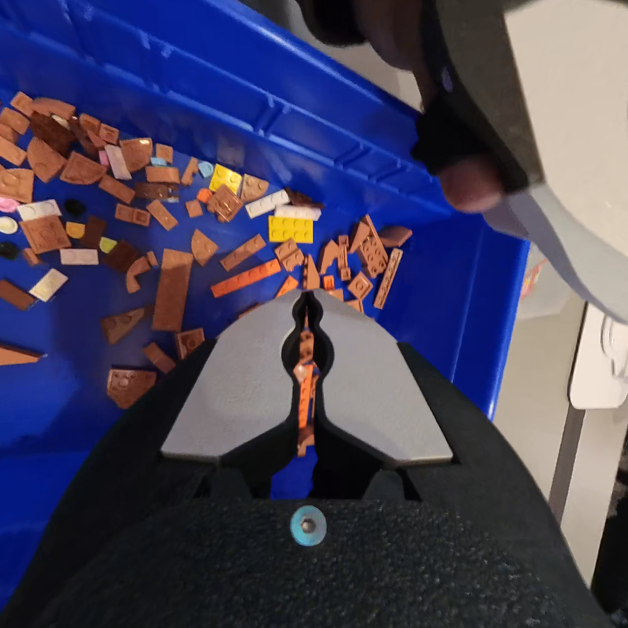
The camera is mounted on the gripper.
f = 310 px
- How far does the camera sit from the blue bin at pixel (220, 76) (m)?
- 0.120 metres
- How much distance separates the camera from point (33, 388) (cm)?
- 16.4 centimetres
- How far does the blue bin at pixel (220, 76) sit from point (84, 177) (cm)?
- 9.6 centimetres
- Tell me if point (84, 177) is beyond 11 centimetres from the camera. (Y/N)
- Y
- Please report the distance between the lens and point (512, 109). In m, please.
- 0.079 metres
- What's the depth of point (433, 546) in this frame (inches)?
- 1.9 inches
